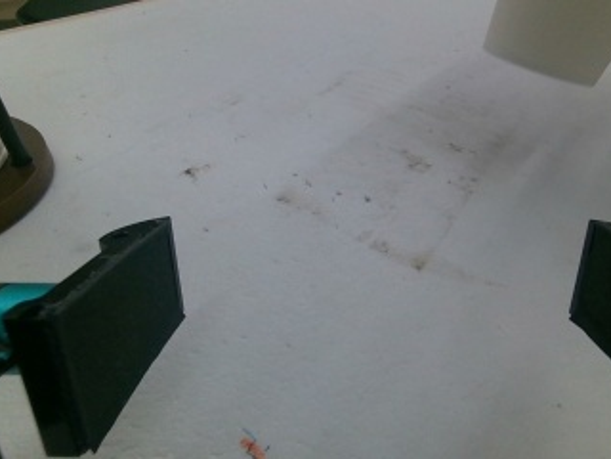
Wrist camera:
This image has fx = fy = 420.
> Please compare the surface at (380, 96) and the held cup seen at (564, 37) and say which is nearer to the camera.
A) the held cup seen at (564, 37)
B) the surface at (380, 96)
A) the held cup seen at (564, 37)
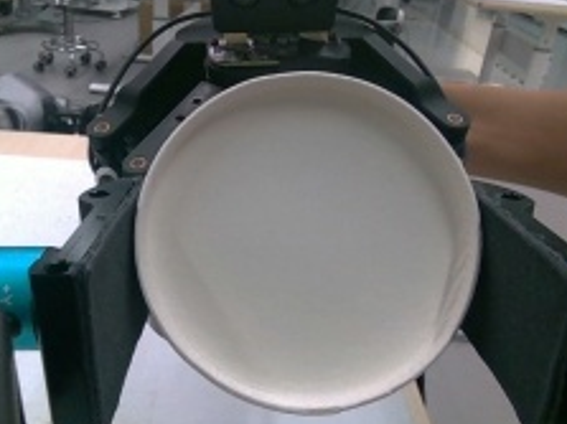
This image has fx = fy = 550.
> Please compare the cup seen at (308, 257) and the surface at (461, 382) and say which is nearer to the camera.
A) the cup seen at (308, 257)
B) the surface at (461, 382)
A) the cup seen at (308, 257)
